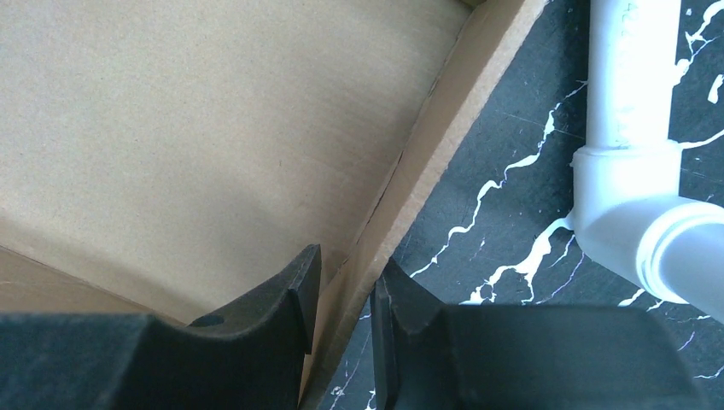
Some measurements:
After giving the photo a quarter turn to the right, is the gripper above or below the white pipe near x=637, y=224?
Above.
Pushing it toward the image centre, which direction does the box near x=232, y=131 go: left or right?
Right.
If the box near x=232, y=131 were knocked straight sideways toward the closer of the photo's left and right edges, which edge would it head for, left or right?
Left.
